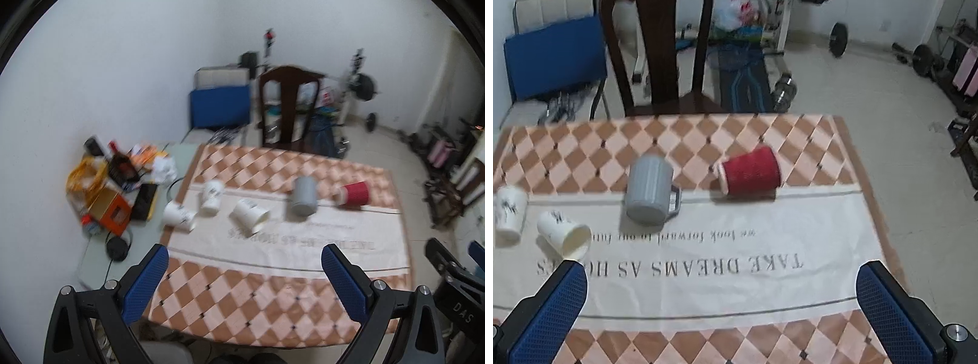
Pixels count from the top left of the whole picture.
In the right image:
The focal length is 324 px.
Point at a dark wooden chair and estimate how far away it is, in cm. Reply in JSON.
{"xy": [657, 41], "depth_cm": 113.8}
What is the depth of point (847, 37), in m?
2.36
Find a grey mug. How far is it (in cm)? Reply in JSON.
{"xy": [649, 196], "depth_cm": 56.9}
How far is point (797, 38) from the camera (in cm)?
251.7
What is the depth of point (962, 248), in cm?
141.0
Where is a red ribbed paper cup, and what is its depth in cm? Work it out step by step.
Position in the image: (751, 170)
Edge pixels: (719, 182), (778, 164)
Span in the image = √((778 − 719)² + (182 − 164)²) = 62 px
Physical span ≈ 12.0 cm
Depth = focal length × physical span ÷ span in the image = 324 × 12.0 ÷ 62 = 62.7 cm
